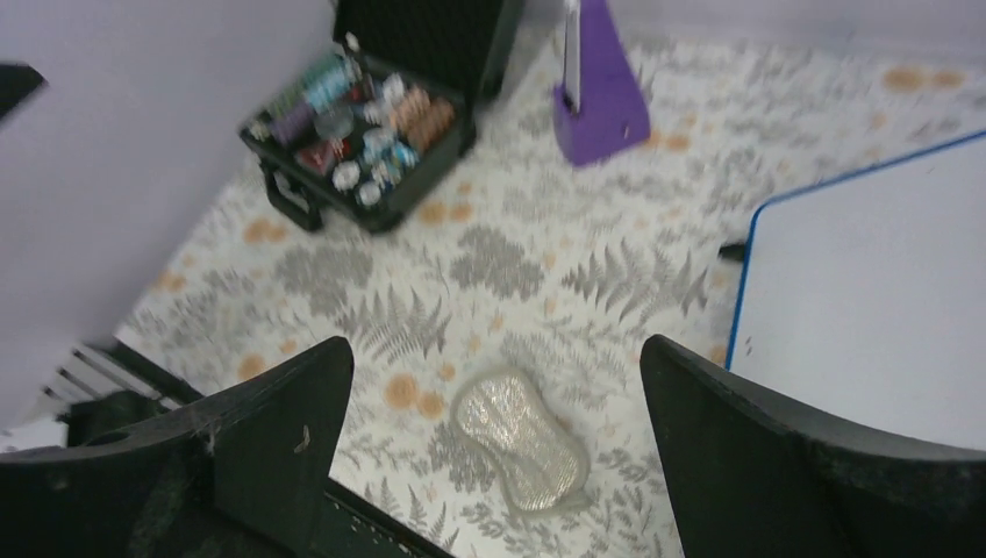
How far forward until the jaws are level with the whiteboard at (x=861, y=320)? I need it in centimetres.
13.6

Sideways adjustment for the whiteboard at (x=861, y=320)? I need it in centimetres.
27.2 right

